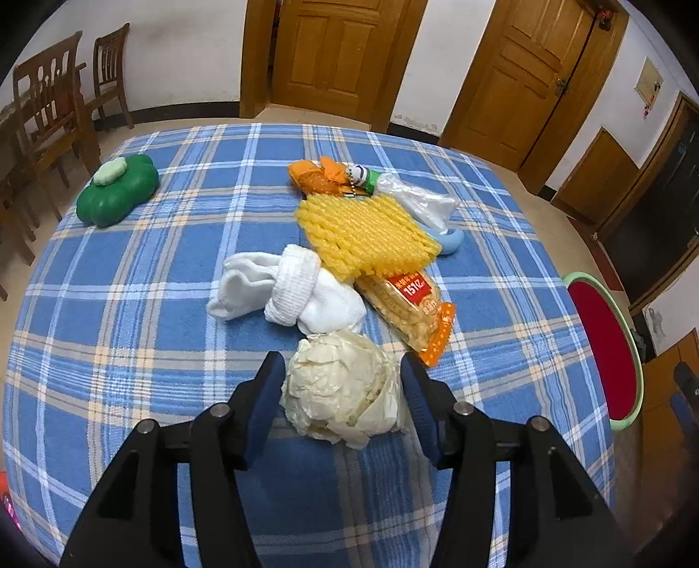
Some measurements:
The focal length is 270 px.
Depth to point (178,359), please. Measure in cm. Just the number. 12.8
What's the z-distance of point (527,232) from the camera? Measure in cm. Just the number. 27.0
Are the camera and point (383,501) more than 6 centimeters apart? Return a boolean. True
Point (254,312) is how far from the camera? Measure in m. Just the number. 0.154
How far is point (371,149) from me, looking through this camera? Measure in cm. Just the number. 29.5
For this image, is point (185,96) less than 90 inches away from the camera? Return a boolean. True
